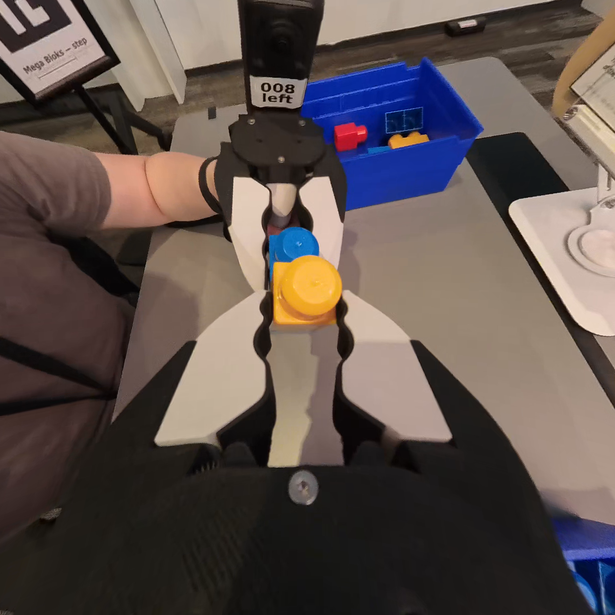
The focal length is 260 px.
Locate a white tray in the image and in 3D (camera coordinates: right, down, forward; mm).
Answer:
[549, 253], at (335, -75, 357)

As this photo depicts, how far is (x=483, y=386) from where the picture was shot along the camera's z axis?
11.75 inches

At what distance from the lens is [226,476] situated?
0.05m

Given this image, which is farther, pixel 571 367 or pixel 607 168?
pixel 571 367

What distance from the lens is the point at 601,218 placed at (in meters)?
0.37

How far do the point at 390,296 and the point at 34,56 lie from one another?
0.95 meters

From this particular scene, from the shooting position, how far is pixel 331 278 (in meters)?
0.11

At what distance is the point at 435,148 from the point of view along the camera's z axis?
0.35 m

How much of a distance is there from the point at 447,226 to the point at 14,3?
0.97m

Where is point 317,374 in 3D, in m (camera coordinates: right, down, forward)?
(0.013, 0.085, 0.325)

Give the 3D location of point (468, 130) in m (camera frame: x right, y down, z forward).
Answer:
(0.225, -0.247, 0.360)

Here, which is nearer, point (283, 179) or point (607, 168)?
point (283, 179)

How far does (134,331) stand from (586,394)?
57.5 centimetres

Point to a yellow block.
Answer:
(407,140)

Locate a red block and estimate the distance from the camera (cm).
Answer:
[349, 135], 47.3 cm

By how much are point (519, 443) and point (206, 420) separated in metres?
0.34

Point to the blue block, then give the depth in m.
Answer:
[292,244], 0.146 m

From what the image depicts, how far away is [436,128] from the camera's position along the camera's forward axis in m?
0.43

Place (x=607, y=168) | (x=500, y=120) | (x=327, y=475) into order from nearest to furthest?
1. (x=327, y=475)
2. (x=607, y=168)
3. (x=500, y=120)

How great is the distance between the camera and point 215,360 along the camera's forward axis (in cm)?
8.5

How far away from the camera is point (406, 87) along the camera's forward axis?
455 millimetres
